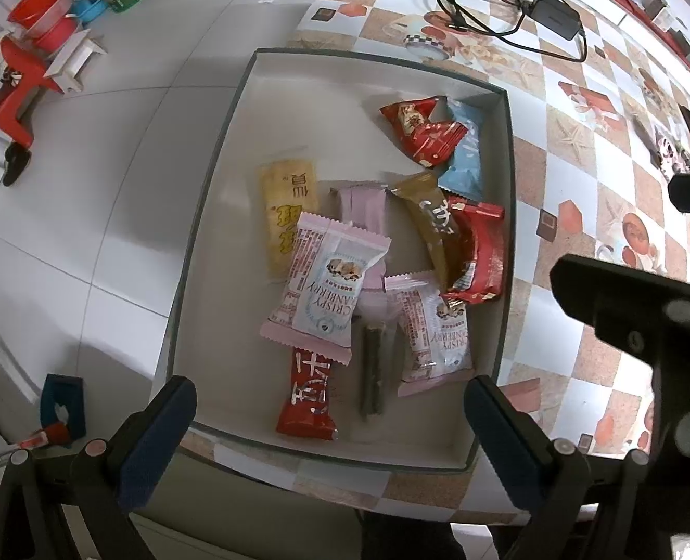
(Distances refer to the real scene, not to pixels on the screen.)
The estimated distance from the point at (394, 456) to the point at (411, 372) is 2.4 inches.
Relative to the camera, the white tray located at (232, 152) sits at a depth of 8.8 inches.
The depth of the point at (304, 59) is 8.6 inches.
Measured from the camera, the closer of the point at (93, 402) and the point at (487, 485) is the point at (487, 485).
